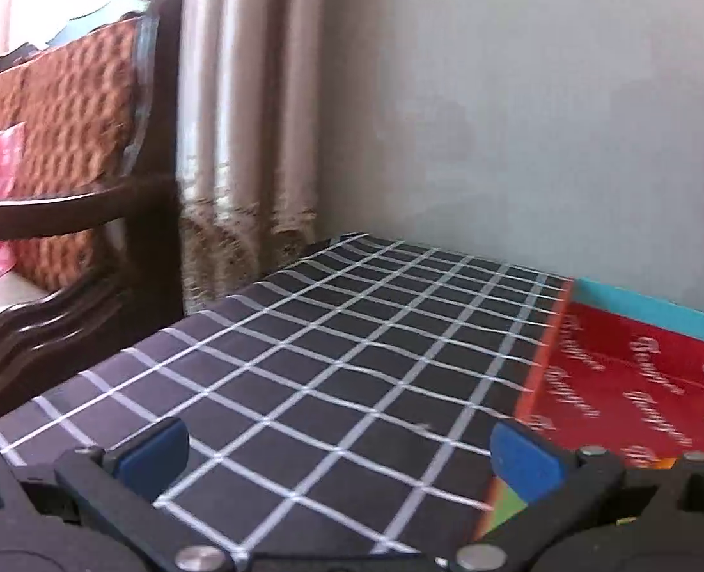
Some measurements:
> What's the depth to the grey wall at (547, 99)?
Options: 6 in | 3 in | 11 in | 20 in
20 in
> Say the depth of pixel (282, 253).
Options: 37 in | 25 in
25 in
> What distance is there between pixel (325, 272) and pixel (275, 430)?
Options: 6 in | 4 in | 10 in | 3 in
10 in
> Length of the straight line joining the grey wall at (547, 99) and pixel (282, 253)?
Options: 33 in | 16 in | 7 in
16 in
> depth check: pixel (38, 278) beyond pixel (594, 513)?
Options: Yes | No
Yes
